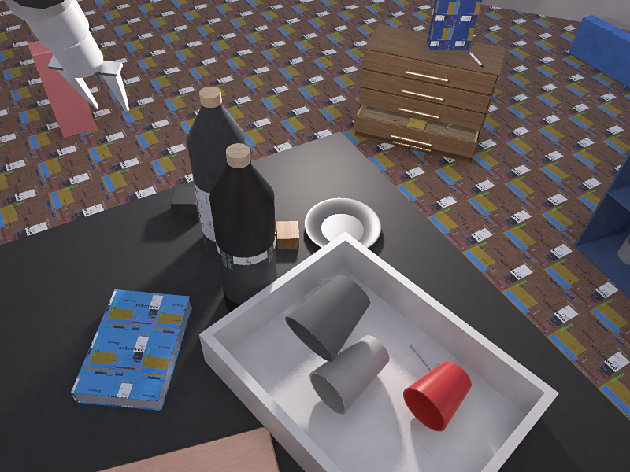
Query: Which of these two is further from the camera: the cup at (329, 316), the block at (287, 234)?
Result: The block.
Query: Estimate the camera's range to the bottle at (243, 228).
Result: 71 centimetres.
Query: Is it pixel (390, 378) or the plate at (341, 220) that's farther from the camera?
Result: The plate at (341, 220).
